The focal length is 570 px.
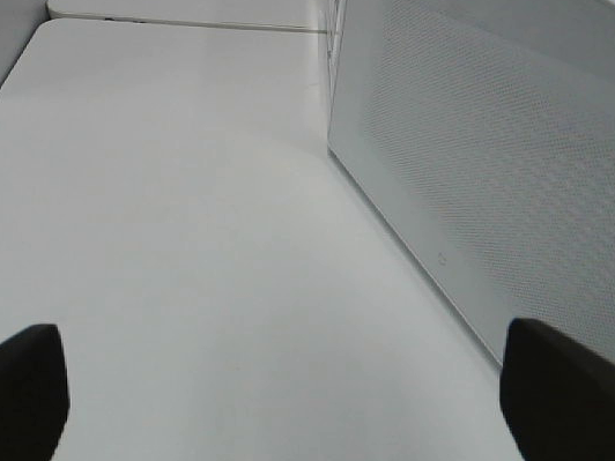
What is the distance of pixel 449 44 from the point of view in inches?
13.18

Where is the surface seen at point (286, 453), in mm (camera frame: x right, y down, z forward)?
(-13, 133, 345)

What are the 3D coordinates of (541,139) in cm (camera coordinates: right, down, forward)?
(11.8, -4.6, 29.3)

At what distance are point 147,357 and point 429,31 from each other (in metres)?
0.28

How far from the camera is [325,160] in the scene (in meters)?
0.52

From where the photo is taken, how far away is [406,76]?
384 mm

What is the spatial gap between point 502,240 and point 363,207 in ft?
0.51

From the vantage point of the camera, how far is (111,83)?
22.79 inches

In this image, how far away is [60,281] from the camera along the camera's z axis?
416 mm

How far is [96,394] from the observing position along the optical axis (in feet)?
1.19

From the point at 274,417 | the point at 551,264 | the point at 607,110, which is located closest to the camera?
the point at 607,110

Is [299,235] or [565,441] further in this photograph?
[299,235]

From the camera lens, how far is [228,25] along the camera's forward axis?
26.06 inches

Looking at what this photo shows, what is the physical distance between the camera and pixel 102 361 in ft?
1.24

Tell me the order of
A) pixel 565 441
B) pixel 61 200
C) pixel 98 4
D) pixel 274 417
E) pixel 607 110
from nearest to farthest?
pixel 565 441 → pixel 607 110 → pixel 274 417 → pixel 61 200 → pixel 98 4

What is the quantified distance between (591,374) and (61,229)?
42.9 cm

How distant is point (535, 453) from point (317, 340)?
289 mm

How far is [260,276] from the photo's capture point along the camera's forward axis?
0.43 metres

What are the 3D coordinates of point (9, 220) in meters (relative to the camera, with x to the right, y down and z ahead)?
(-0.238, -0.008, 0.453)

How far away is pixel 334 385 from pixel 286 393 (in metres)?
0.03

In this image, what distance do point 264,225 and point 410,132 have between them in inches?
5.54

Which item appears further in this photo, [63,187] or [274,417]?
[63,187]
